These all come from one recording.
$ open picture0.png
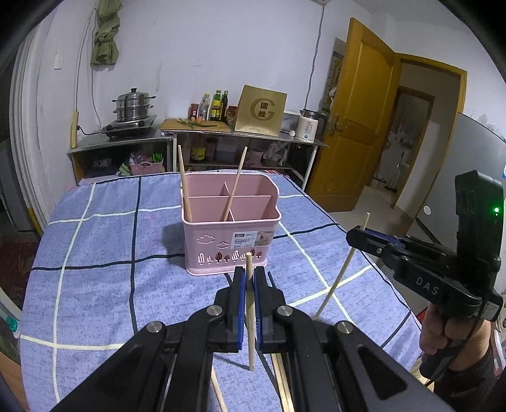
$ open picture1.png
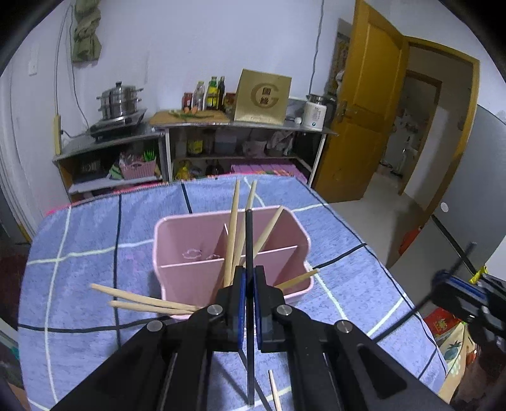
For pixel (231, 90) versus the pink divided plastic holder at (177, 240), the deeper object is pixel (231, 90).
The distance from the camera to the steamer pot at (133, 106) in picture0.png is 35 inches.
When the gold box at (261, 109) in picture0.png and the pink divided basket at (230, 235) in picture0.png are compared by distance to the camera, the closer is the pink divided basket.
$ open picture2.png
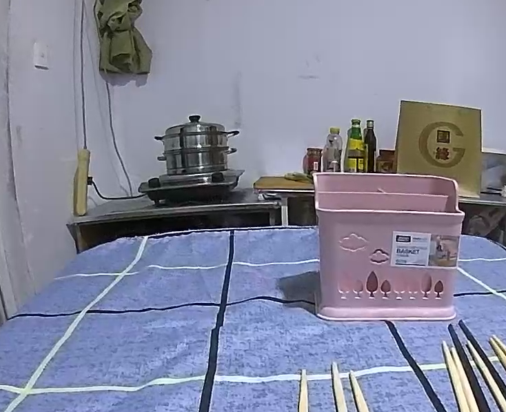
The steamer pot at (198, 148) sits 60 inches from the camera.
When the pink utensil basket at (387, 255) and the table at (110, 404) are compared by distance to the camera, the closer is the table.
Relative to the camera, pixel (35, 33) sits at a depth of 48 inches.
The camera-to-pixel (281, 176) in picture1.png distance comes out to 22 inches.
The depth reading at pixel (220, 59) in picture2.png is 71 inches.
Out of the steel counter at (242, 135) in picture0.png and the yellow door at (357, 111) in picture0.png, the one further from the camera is the yellow door.
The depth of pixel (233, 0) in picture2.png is 70 inches.
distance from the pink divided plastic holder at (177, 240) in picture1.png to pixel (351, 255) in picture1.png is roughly 13 inches
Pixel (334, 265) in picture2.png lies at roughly 16 inches from the camera.
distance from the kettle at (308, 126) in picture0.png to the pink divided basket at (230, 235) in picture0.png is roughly 49 inches
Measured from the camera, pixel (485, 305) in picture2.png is 16 inches away.
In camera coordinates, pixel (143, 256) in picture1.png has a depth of 12 inches.
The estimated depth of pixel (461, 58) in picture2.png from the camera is 66 inches.
